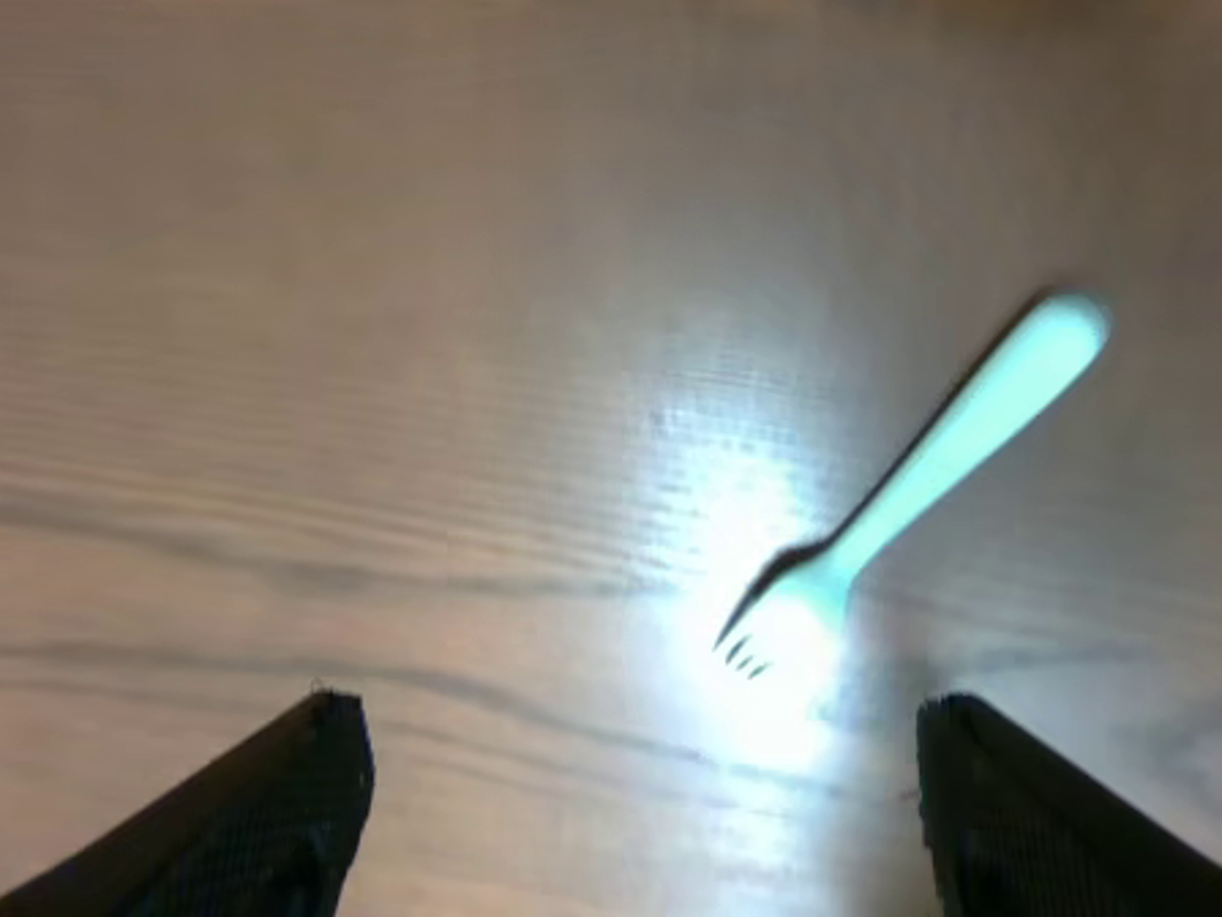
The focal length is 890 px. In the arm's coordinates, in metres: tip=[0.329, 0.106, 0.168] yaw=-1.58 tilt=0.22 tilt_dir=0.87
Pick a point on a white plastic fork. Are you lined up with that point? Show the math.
White plastic fork: at (789, 618)
Going straight down, the gripper lands at: (728, 353)
Gap right in the image ≈ 0.024 m
Gap up in the image ≈ -0.082 m
Image right, in the arm's axes = (cos(yaw), sin(yaw)) = (cos(-1.58), sin(-1.58)) = (-0.009, -1.000)
Image up, in the arm's axes = (-sin(yaw), cos(yaw)) = (1.000, -0.009)
Move = gap right × image right + gap up × image up = 0.024 × (-0.009, -1.000) + (-0.082) × (1.000, -0.009) = (-0.082, -0.023) m
Goal = tip + move = (0.329, 0.106) + (-0.082, -0.023) = (0.247, 0.083) m
Distance to move = √((-0.082)² + (-0.023)²) = 0.085 m
Lined up (within 0.02 m)? 0.085 ≥ 0.02, so no
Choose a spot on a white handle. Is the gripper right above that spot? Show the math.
White handle: at (1054, 342)
Going straight down, the gripper lands at: (728, 353)
Gap right in the image ≈ 0.090 m
Gap up in the image ≈ 0.010 m
Image right, in the arm's axes = (cos(yaw), sin(yaw)) = (cos(-1.58), sin(-1.58)) = (-0.009, -1.000)
Image up, in the arm's axes = (-sin(yaw), cos(yaw)) = (1.000, -0.009)
Move = gap right × image right + gap up × image up = 0.090 × (-0.009, -1.000) + 0.010 × (1.000, -0.009) = (0.009, -0.090) m
Goal = tip + move = (0.329, 0.106) + (0.009, -0.090) = (0.338, 0.016) m
Distance to move = √(0.009² + (-0.090)²) = 0.090 m
Lined up (within 0.02 m)? 0.090 ≥ 0.02, so no
